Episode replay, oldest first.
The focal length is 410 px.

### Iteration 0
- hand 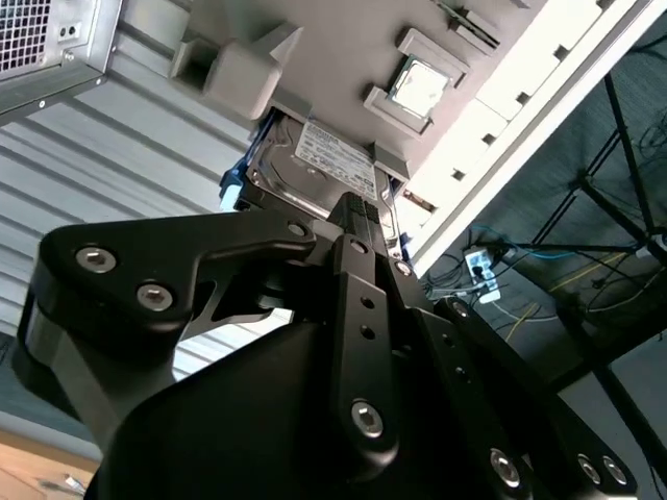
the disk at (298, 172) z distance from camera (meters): 0.243
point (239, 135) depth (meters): 0.360

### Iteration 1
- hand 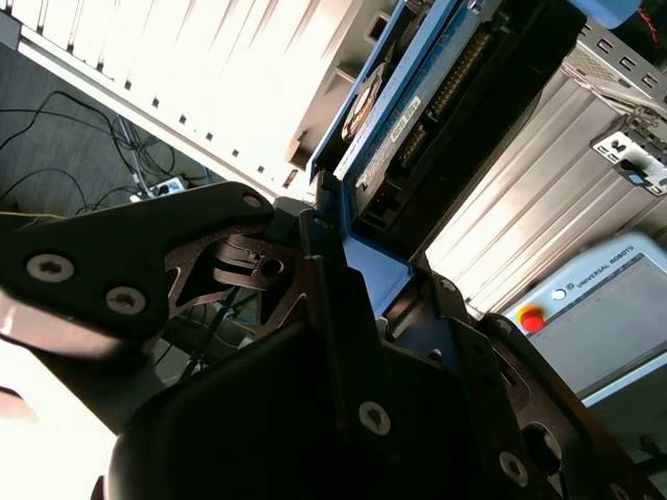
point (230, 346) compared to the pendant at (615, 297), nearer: pendant at (615, 297)

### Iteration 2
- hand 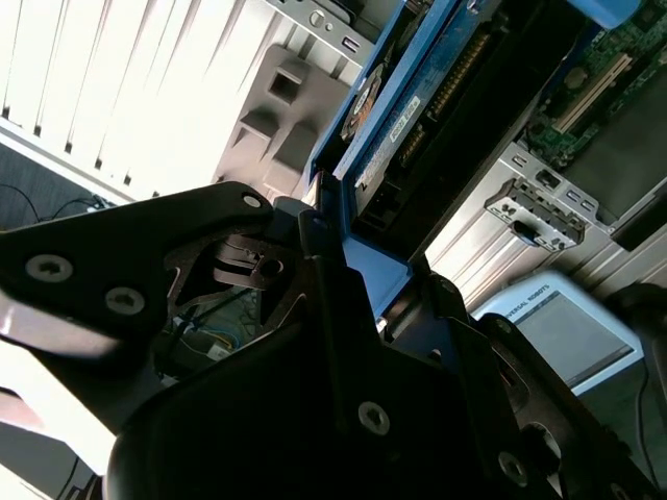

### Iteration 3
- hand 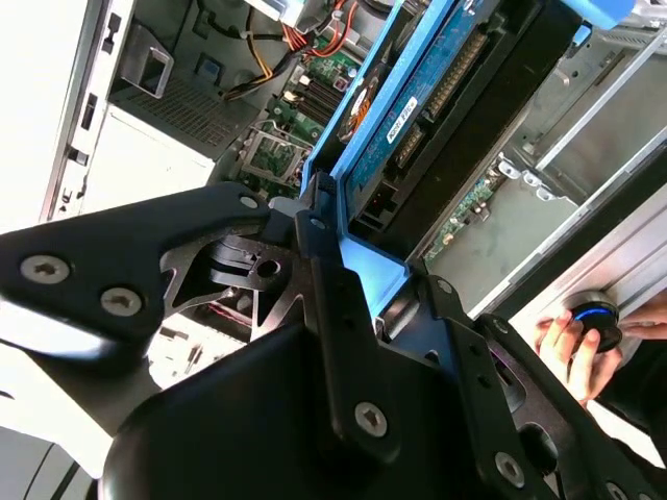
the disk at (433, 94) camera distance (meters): 0.124

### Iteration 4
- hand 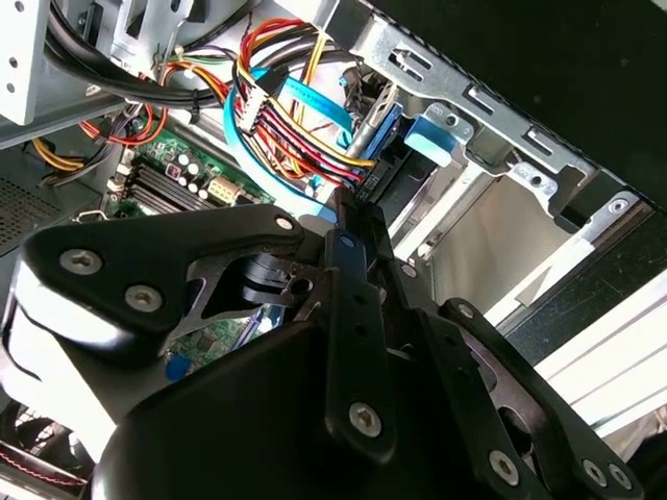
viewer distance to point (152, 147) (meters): 0.317
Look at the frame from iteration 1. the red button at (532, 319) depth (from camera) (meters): 0.558
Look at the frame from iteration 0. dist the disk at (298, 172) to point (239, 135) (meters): 0.142
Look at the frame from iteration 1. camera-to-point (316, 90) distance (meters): 0.502
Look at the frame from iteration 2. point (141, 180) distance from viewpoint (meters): 0.535
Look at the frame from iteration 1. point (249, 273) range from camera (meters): 0.111
